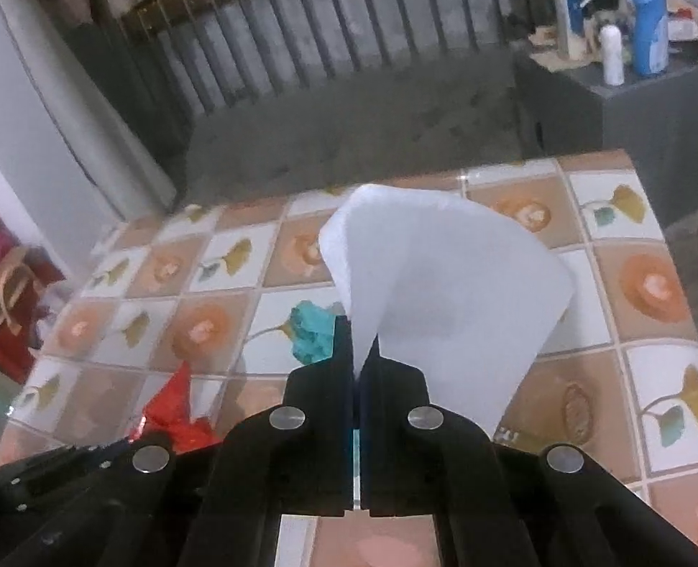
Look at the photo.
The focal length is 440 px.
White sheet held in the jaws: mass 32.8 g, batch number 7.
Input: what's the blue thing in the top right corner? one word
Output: Bottle
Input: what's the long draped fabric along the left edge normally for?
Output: covering a window or doorway
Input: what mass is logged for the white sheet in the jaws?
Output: The white sheet's logged mass is 32.8 g.
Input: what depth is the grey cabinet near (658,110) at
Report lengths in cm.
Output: about 59.9 cm
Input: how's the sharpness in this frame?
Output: soft and a bit blurry
